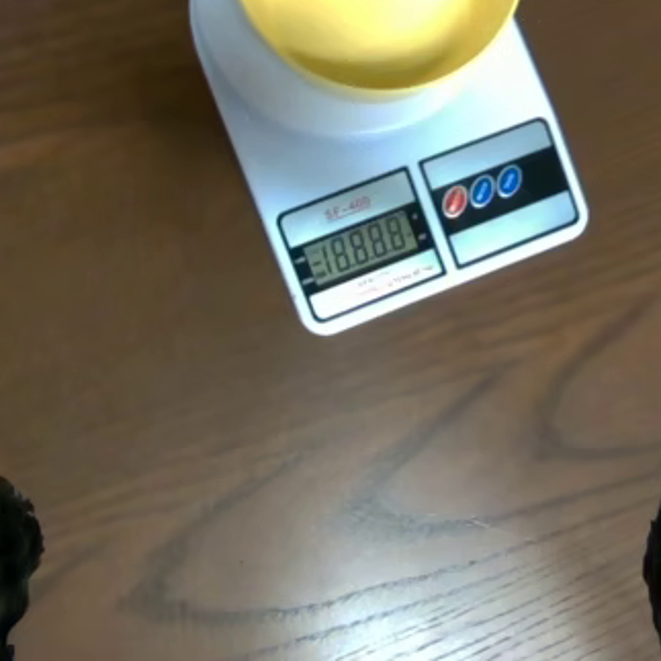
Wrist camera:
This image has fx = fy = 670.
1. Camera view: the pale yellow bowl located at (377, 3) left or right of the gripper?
right
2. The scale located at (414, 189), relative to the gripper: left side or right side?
right
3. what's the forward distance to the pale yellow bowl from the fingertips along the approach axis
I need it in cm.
25.6 centimetres
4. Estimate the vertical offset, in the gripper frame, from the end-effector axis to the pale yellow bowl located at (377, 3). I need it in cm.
5.8 centimetres up
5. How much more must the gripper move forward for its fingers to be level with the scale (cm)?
23.6 centimetres
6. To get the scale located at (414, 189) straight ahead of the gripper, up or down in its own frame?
down
